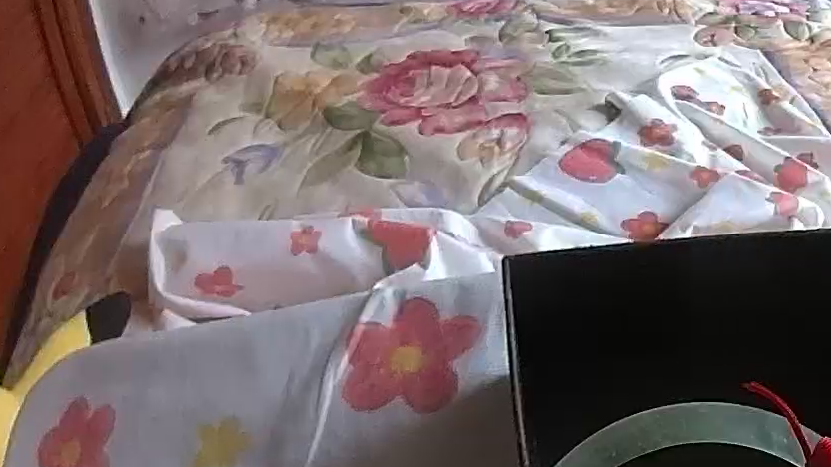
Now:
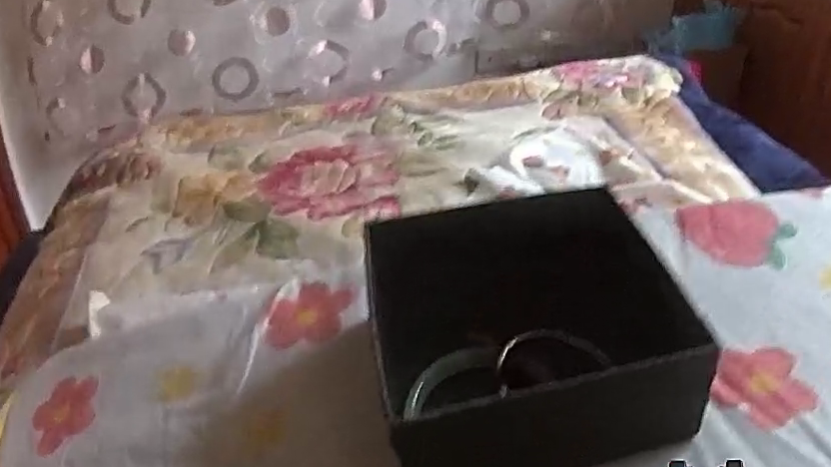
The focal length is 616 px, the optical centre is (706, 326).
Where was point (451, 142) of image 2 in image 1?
[591, 58]
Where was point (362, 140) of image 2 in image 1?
[488, 45]
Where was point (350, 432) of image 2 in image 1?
out of view
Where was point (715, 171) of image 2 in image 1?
out of view
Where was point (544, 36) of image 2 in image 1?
out of view
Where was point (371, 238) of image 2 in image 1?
[516, 290]
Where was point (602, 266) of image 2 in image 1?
out of view
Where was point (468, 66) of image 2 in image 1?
out of view
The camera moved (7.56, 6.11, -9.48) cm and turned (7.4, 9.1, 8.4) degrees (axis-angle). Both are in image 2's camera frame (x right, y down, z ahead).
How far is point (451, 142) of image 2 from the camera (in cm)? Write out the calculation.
In image 1: (591, 58)
Lens distortion: too large to triangulate
Depth ≈ 101.5 cm
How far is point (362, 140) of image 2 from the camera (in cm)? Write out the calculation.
In image 1: (488, 45)
Lens distortion: too large to triangulate
Depth ≈ 98.8 cm
